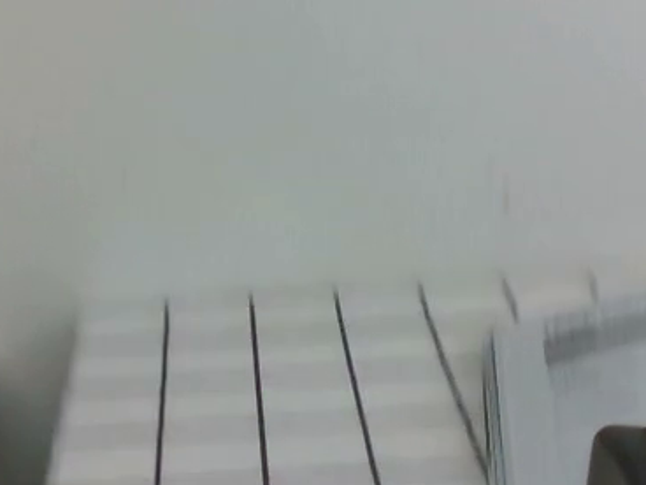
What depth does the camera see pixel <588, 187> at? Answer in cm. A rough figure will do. 62 cm
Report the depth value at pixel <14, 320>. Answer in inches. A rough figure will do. 24 in
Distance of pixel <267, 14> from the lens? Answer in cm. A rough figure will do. 54 cm
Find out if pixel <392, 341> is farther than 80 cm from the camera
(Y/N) N
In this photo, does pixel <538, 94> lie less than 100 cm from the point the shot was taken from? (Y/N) Y
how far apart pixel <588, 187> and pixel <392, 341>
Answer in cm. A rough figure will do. 14 cm
